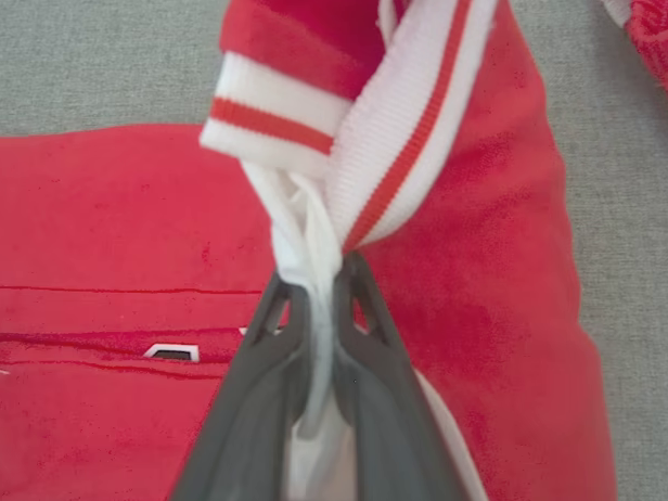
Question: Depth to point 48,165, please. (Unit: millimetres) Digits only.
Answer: 214

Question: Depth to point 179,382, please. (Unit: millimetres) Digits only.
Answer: 188

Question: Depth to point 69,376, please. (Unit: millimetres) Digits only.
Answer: 195

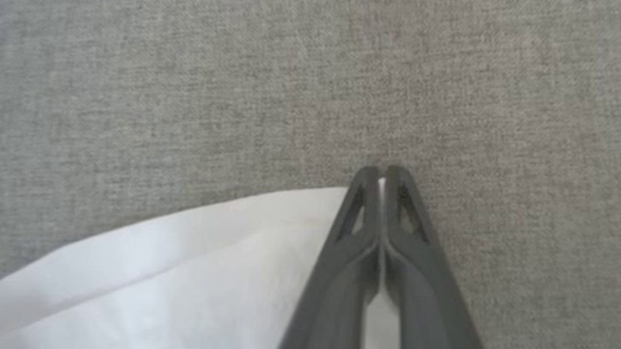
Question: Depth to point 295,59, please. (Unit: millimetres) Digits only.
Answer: 104

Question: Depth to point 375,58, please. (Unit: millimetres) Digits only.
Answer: 99

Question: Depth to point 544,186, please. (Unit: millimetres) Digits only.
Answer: 88

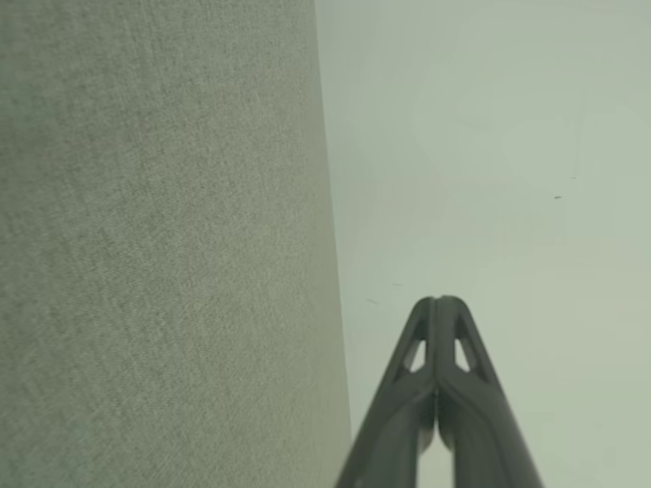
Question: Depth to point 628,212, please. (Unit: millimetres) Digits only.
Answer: 504

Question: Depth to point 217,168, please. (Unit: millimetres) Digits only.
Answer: 194

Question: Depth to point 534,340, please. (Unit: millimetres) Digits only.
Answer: 581

